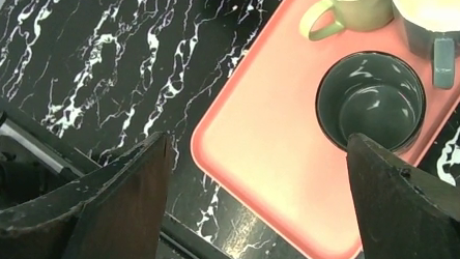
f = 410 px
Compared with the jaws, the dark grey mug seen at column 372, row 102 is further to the right in the image.
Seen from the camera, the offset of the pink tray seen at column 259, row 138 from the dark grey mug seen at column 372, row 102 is 0.114 m left, 0.041 m down and 0.043 m forward.
